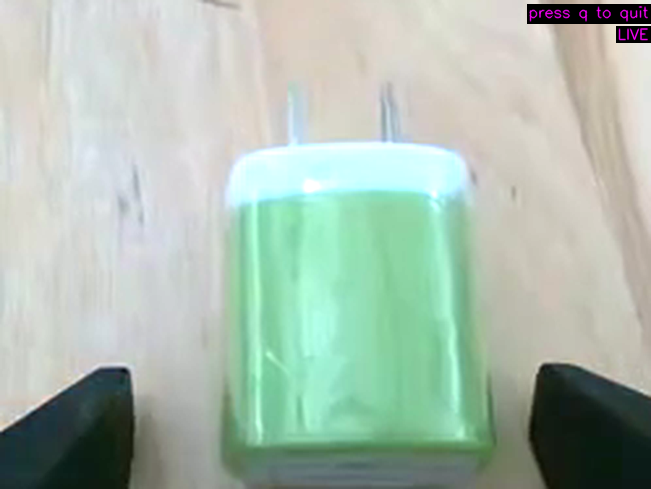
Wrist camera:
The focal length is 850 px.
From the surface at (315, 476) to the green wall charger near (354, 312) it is 0.022 meters.
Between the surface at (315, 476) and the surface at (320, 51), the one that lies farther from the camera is the surface at (320, 51).
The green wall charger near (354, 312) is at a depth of 0.086 meters.
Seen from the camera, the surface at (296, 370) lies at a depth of 0.084 meters.
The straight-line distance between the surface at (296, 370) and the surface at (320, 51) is 0.068 meters.
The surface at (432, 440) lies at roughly 0.084 meters from the camera.
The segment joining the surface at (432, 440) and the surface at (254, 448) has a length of 0.018 meters.
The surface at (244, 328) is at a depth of 0.088 meters.
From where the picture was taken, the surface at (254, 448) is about 0.084 meters away.
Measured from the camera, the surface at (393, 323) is 0.086 meters away.
